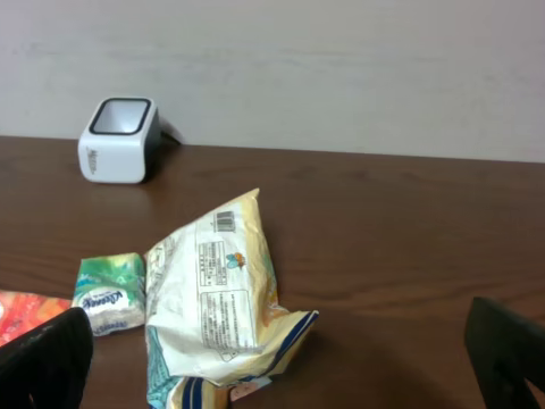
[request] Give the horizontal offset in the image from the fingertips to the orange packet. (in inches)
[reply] 7.6 inches to the left, roughly.
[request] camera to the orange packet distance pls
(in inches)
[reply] Estimated at 10.7 inches.
